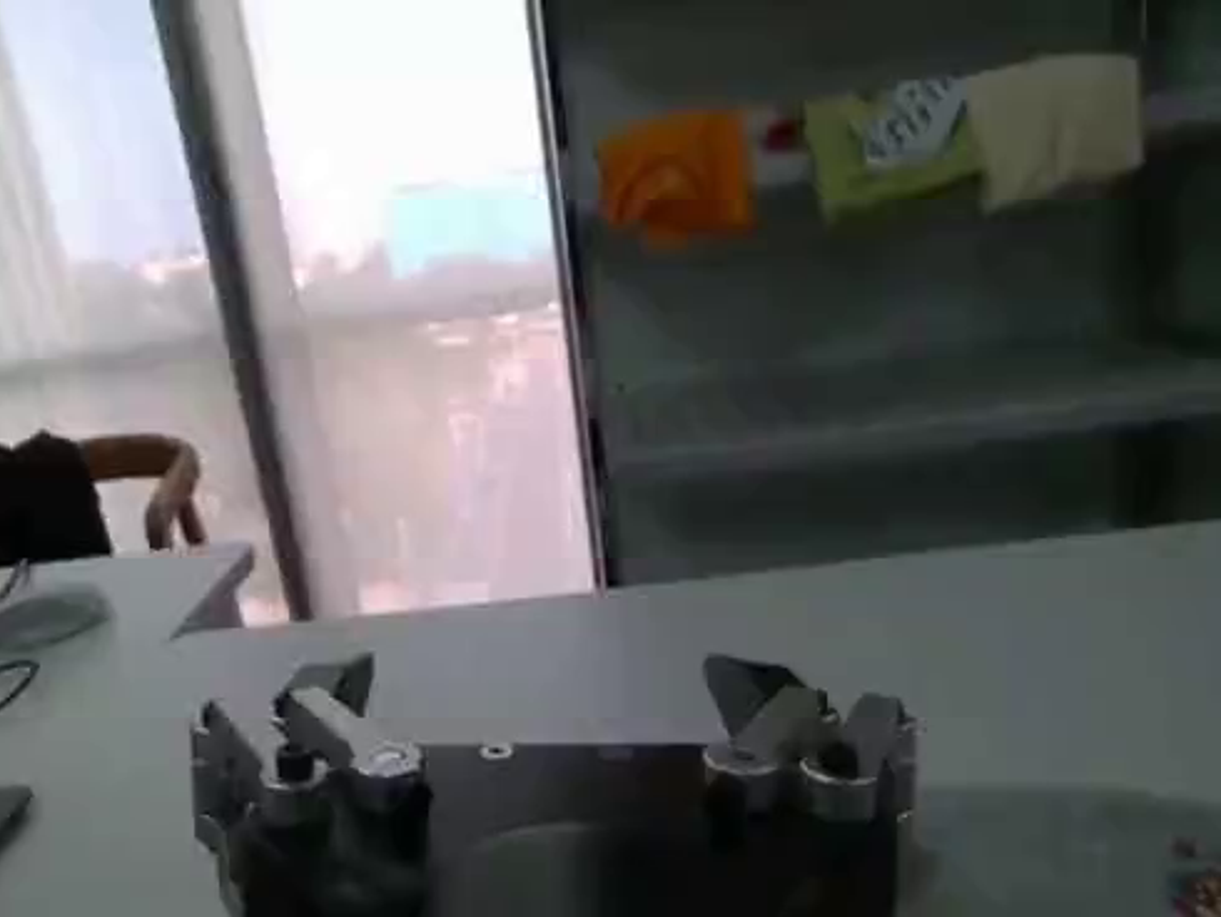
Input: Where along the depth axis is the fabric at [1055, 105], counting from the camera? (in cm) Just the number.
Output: 98.1
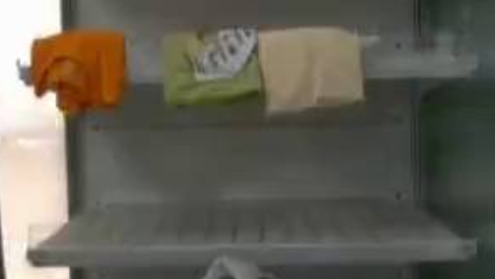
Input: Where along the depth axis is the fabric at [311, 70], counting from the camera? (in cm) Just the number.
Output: 107.0
